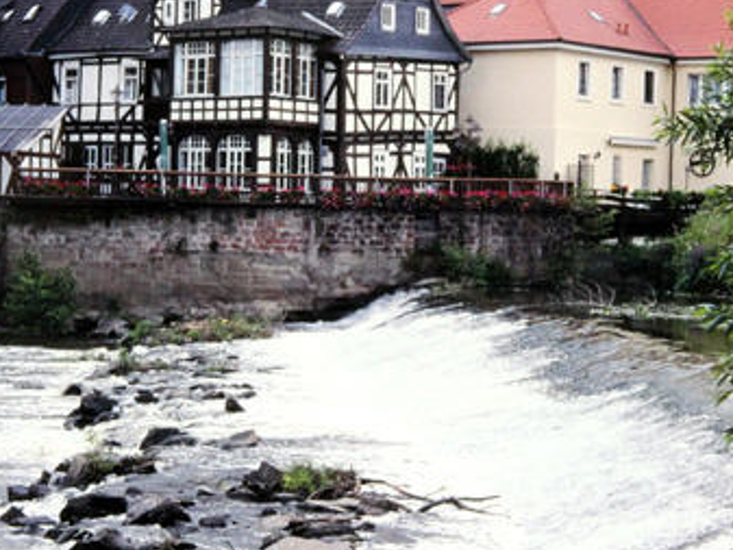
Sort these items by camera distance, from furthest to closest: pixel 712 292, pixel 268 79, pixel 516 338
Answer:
pixel 268 79 > pixel 712 292 > pixel 516 338

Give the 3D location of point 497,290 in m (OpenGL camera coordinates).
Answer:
(3.56, -0.41, -43.00)

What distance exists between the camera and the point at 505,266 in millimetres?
44428

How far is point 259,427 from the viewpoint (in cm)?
2449

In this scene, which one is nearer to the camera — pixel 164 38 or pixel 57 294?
pixel 57 294

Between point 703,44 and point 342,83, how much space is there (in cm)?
1435

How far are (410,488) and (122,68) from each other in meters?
38.7

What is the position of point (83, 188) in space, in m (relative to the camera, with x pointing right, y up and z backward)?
(-7.88, 2.43, -44.68)

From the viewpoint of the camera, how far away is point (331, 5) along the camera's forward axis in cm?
5386

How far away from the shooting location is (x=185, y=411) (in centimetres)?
2658

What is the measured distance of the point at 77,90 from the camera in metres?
56.9

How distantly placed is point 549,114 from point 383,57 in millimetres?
5953

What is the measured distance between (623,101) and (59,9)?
20.8 meters

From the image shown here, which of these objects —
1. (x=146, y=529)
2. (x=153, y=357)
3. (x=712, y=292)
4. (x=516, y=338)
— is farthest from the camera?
(x=712, y=292)

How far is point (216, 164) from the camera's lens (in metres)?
51.5

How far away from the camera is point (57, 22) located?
2303 inches

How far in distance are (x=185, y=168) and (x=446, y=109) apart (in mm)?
9058

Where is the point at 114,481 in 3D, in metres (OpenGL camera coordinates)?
(-3.09, -2.53, -19.53)

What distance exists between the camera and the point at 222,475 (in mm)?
20131

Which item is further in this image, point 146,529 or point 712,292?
point 712,292

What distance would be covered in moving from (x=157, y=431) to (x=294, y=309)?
21.1 m

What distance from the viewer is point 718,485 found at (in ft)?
50.3
